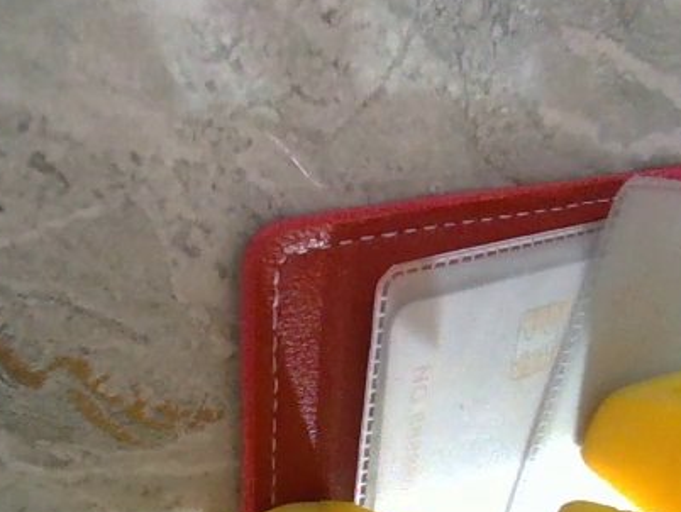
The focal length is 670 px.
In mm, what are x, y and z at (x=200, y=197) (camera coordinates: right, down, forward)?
(-15, -6, 69)

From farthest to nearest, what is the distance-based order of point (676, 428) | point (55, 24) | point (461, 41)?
point (676, 428) > point (461, 41) > point (55, 24)

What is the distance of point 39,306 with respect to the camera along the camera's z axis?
0.07 m

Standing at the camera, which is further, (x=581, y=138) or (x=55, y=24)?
(x=581, y=138)

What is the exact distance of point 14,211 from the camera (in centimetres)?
6.0

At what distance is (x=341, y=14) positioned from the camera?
70 mm

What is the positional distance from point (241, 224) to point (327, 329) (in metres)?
0.02

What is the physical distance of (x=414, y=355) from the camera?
90 millimetres

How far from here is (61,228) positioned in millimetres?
63

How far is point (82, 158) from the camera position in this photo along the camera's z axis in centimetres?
6.2

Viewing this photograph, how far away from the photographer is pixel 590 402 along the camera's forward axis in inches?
4.48

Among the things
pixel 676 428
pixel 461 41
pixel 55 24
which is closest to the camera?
pixel 55 24

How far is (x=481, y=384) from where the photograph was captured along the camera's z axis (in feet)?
0.32

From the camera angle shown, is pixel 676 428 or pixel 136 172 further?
pixel 676 428

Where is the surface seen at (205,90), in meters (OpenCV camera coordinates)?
(-0.013, -0.016, 0.066)

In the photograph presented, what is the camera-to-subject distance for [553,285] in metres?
0.10

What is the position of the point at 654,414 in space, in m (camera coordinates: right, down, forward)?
(0.049, 0.025, 0.105)

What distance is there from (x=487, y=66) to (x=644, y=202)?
35 mm

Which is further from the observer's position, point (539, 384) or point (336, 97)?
point (539, 384)

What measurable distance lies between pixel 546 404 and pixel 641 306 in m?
0.02
